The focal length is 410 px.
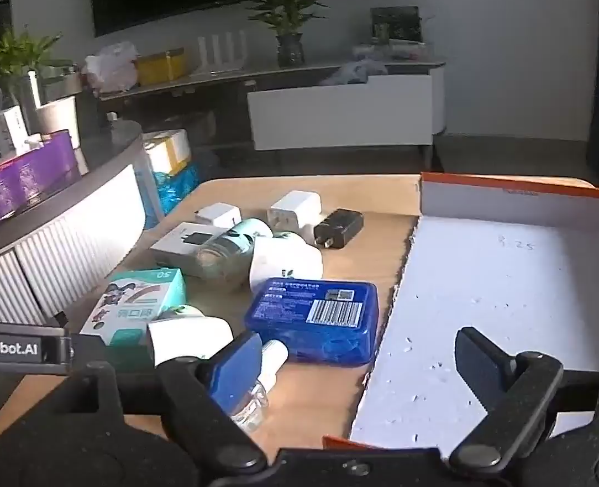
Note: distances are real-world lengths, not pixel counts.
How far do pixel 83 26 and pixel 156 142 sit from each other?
91.2 centimetres

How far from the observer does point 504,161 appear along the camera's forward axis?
4.656ft

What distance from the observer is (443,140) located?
5.268 feet

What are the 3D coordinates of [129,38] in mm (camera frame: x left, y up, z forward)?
(800, 907, 1588)

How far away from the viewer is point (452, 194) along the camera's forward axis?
1.285ft

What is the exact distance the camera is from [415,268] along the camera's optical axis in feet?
1.101

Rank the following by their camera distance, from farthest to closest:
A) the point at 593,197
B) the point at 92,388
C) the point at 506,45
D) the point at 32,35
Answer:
the point at 32,35
the point at 506,45
the point at 593,197
the point at 92,388

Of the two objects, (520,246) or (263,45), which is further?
(263,45)

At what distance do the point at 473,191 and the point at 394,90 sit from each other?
854mm

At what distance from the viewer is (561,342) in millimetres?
242

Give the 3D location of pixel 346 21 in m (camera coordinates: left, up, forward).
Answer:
(-0.156, 0.851, 1.416)

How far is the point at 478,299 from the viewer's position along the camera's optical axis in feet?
0.966

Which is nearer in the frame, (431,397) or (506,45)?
(431,397)

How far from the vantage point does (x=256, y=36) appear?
4.874ft

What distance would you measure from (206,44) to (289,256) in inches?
59.64

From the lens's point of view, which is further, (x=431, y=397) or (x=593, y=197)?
(x=593, y=197)

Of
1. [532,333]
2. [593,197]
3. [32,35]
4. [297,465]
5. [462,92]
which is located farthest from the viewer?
[32,35]

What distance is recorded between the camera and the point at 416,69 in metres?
1.160

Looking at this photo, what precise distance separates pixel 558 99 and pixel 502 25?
39.1 centimetres

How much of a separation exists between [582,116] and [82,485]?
1862mm

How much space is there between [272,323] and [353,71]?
3.432 feet

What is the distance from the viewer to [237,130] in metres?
1.615

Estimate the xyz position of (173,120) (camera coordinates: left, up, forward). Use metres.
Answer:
(0.502, 0.472, 1.507)
